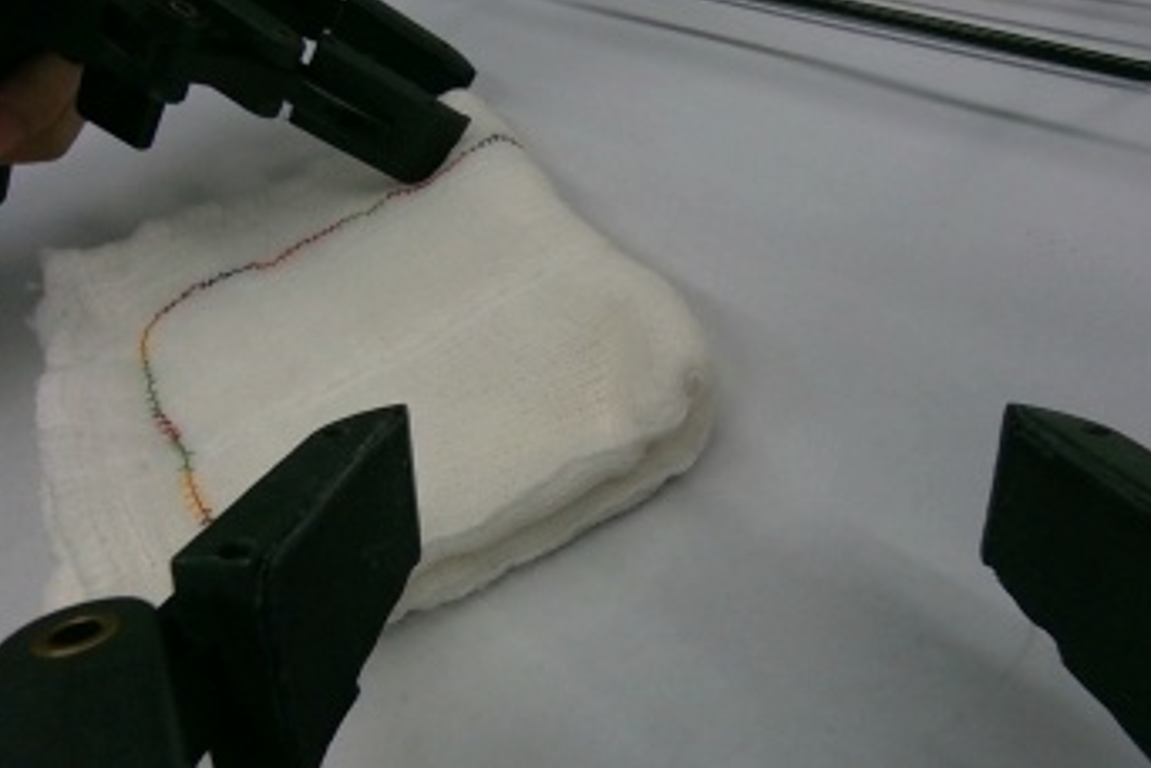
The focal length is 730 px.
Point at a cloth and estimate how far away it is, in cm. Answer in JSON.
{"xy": [287, 311], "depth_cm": 19.2}
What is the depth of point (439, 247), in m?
0.190
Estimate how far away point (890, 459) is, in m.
0.139
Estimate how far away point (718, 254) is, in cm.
17.9
